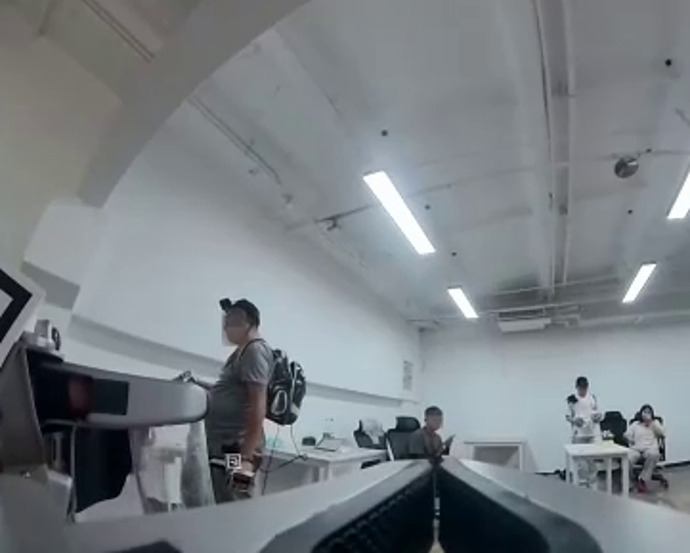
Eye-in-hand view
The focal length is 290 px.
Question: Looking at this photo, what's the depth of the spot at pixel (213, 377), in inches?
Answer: About 100.7 in

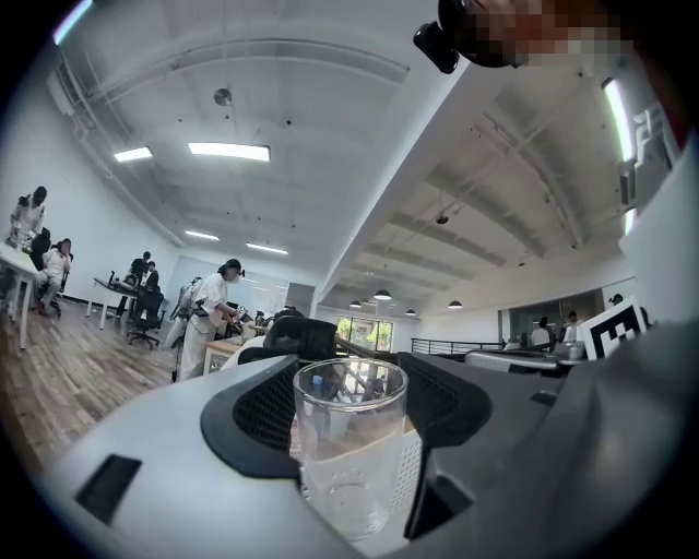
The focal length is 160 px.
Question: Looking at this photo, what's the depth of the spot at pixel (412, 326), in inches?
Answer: About 268.0 in

